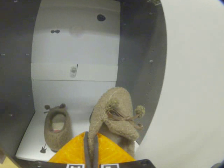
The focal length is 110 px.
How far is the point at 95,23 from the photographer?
403 millimetres

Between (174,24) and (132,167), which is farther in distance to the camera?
(174,24)

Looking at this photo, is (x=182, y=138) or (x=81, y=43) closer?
(x=182, y=138)

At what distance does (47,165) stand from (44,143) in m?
0.239

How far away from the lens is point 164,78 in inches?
9.03

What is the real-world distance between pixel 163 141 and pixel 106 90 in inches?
13.36

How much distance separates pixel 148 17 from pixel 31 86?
48.2 cm

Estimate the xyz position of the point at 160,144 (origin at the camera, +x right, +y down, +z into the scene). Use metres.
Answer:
(0.116, 0.153, 0.210)

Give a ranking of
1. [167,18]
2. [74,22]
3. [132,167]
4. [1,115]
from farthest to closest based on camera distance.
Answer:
[74,22] > [167,18] > [1,115] > [132,167]

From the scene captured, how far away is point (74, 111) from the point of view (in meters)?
0.461

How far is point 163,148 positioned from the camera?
19.7 cm

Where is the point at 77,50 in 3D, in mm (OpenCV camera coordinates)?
(-127, -148, 409)

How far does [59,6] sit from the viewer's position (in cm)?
32.6

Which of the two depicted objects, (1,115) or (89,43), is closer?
(1,115)

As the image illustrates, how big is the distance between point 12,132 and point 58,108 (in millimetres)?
173

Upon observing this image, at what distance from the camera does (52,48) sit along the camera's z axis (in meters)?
0.370

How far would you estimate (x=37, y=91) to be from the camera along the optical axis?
38.4 cm

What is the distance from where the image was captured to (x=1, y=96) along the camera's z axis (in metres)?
0.151

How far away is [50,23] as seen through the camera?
0.338 metres

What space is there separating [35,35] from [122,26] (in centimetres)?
34.6

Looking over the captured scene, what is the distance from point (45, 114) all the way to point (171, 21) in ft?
1.734

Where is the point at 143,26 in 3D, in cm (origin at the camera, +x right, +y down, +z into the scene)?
(10.0, -19.1, 29.1)

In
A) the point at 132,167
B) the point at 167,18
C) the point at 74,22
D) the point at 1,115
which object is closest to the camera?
the point at 132,167
